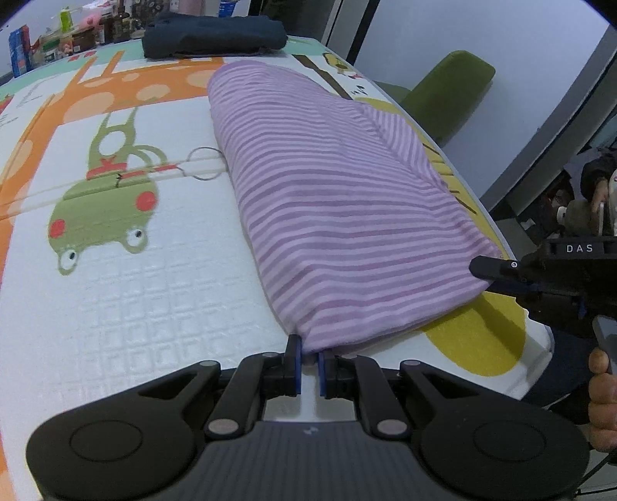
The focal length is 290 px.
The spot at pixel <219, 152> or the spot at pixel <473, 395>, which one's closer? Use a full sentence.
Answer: Of the spot at pixel <473, 395> and the spot at pixel <219, 152>, the lower depth value goes to the spot at pixel <473, 395>.
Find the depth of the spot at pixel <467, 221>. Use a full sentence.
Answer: The range from the camera to the spot at pixel <467, 221> is 249 mm.
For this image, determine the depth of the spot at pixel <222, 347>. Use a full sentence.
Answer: The spot at pixel <222, 347> lies at roughly 171 mm from the camera.
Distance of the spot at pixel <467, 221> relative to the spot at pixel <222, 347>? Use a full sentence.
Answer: The 3D distance between the spot at pixel <222, 347> and the spot at pixel <467, 221> comes to 242 mm.
